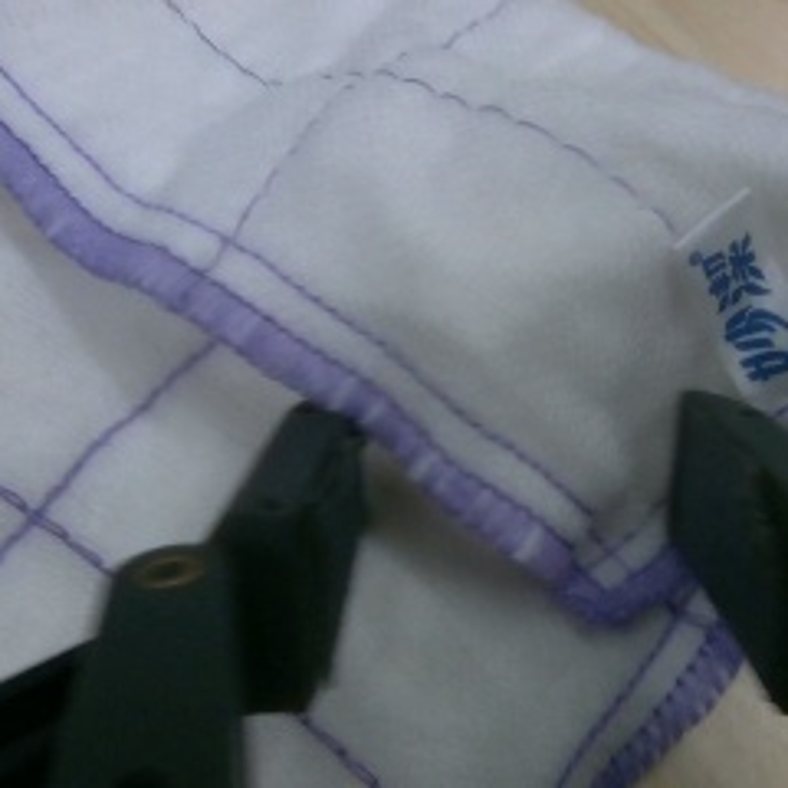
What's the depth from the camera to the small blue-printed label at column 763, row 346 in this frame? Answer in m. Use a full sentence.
The small blue-printed label at column 763, row 346 sits 0.09 meters from the camera.
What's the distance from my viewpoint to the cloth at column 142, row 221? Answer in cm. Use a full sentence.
The depth of the cloth at column 142, row 221 is 10 centimeters.
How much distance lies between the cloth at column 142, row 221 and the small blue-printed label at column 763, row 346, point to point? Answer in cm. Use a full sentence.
The distance separating the cloth at column 142, row 221 and the small blue-printed label at column 763, row 346 is roughly 9 centimeters.
